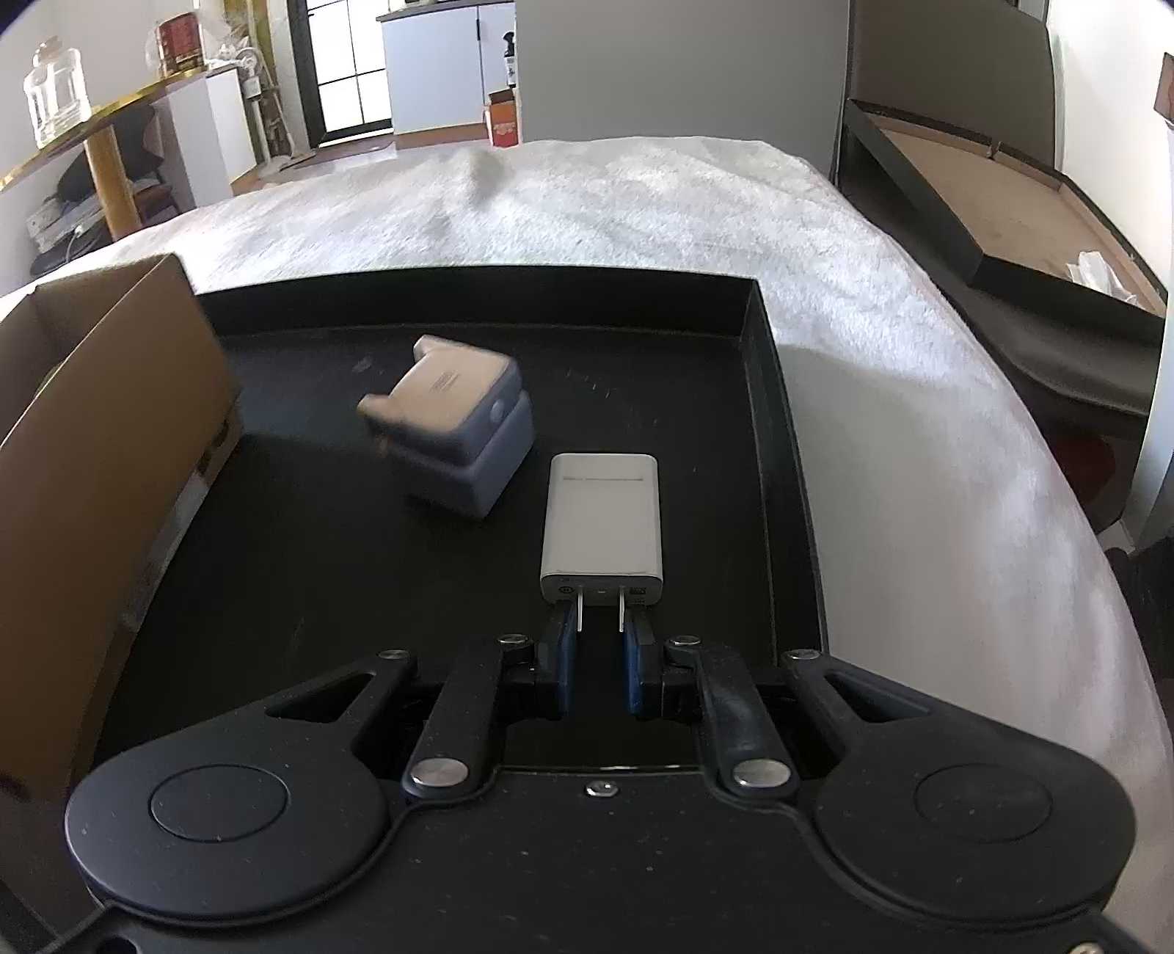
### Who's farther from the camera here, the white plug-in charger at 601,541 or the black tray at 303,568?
The black tray is farther.

